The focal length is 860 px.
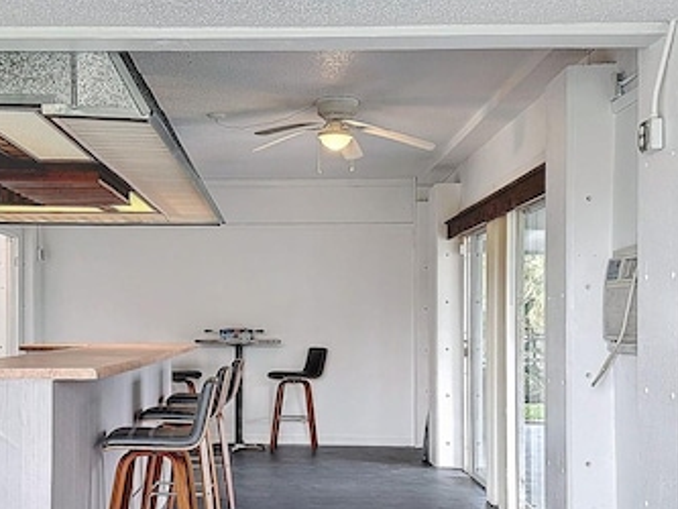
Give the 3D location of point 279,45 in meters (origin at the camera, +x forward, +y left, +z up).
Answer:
(2.93, 0.20, 0.69)

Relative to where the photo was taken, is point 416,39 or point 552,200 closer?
point 416,39

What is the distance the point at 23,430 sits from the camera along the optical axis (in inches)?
111

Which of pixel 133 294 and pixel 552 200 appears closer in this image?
pixel 552 200

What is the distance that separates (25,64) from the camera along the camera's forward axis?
3106 mm

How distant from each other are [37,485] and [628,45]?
8.13 feet

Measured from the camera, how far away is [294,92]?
508 cm

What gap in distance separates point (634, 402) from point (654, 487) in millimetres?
688

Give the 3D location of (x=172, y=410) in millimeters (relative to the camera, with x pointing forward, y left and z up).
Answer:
(4749, 941, -877)

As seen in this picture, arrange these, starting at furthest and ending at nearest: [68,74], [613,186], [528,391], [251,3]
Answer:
[528,391], [613,186], [68,74], [251,3]

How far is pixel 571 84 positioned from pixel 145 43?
1947 mm

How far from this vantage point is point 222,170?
25.5ft

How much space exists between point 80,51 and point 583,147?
2.17 metres

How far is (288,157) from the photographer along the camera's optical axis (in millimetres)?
7198

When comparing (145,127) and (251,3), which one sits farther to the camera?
(145,127)

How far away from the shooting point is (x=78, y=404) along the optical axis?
3265 millimetres

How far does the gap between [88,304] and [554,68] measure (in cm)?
536

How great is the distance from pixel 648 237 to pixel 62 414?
215 cm

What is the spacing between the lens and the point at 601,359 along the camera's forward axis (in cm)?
382

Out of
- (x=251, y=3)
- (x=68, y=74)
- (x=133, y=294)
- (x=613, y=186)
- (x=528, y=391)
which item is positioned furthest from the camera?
(x=133, y=294)

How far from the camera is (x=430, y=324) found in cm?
725

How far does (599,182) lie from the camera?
12.7 ft

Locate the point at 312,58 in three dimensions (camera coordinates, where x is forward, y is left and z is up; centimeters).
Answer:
(433, 14, 96)
